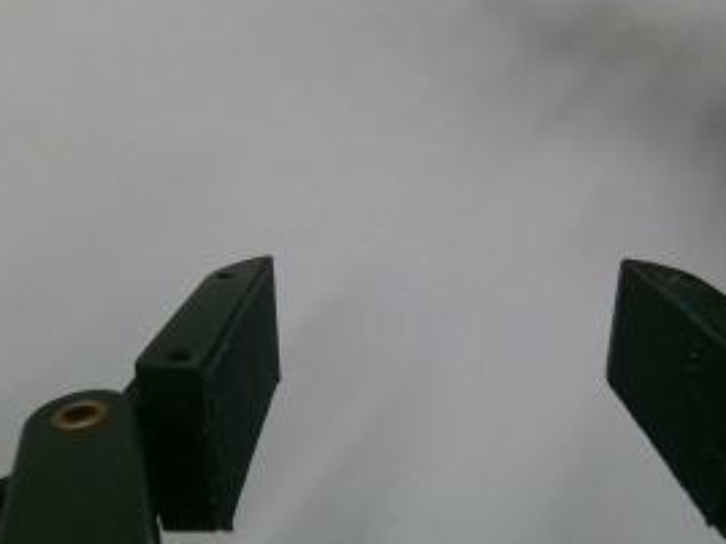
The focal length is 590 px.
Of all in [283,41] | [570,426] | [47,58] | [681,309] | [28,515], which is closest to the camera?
[28,515]

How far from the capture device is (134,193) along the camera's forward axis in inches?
8.26

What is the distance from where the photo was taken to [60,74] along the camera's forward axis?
23.6 cm

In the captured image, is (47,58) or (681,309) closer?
(681,309)

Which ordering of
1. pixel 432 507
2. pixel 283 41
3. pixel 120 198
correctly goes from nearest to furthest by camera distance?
pixel 432 507
pixel 120 198
pixel 283 41

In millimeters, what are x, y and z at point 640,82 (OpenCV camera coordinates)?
(142, -97, 296)

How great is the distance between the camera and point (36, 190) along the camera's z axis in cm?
20.4

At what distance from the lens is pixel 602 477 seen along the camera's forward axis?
176 millimetres

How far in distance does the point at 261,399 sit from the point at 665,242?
0.203m

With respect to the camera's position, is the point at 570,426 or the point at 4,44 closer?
the point at 570,426

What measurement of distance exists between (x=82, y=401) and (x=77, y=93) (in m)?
0.195

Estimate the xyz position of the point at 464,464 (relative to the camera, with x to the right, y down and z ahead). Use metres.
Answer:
(0.031, 0.058, 0.173)

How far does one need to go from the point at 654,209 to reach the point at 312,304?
15.4 cm

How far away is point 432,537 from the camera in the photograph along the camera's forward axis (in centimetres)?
16.0

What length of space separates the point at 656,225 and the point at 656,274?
16.7 cm

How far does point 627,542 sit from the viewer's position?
16.6 cm

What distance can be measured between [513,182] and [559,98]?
0.066 m

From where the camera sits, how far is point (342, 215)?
0.219 meters

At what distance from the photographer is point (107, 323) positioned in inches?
7.14

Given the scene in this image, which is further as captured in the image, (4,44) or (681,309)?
(4,44)

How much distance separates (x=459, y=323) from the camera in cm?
20.0

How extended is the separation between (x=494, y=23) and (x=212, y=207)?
185 mm

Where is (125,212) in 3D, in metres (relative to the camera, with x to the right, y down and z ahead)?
(-0.081, -0.020, 0.205)
